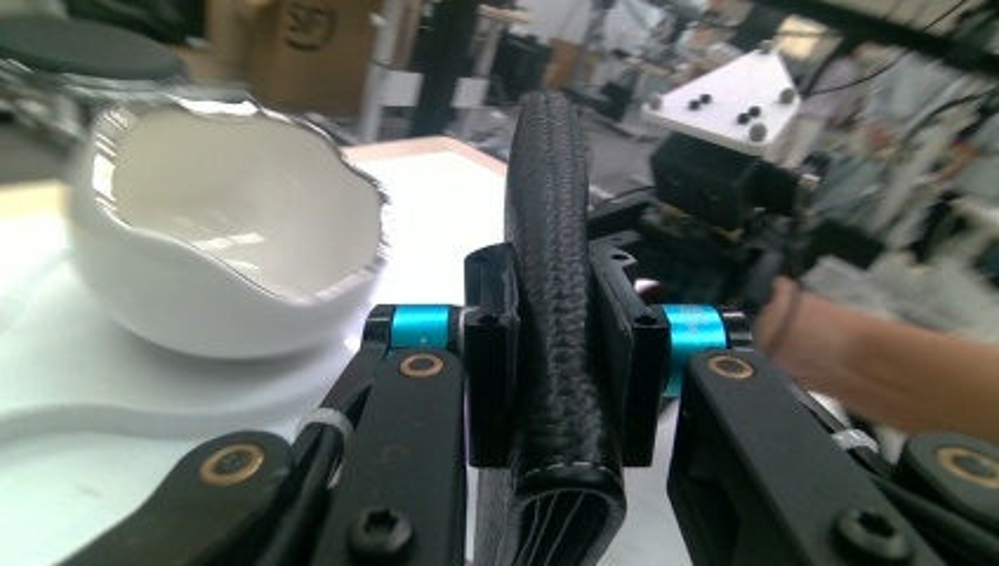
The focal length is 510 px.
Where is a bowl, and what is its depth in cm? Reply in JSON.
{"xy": [229, 218], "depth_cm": 27.2}
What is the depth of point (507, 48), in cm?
382.6
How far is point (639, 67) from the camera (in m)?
3.756
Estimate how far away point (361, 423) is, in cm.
6.2
